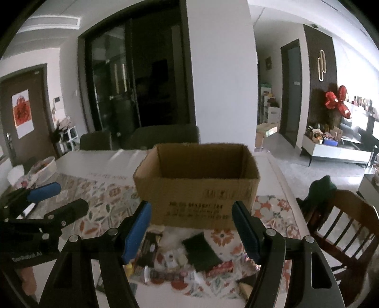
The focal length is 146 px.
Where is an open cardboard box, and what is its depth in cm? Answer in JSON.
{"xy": [199, 186], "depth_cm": 24.2}
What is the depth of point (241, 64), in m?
1.038
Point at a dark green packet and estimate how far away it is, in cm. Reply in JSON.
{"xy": [201, 251], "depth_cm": 25.1}
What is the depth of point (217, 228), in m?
0.307
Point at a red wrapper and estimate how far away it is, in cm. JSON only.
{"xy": [220, 267], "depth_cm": 21.3}
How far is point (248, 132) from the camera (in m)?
1.357
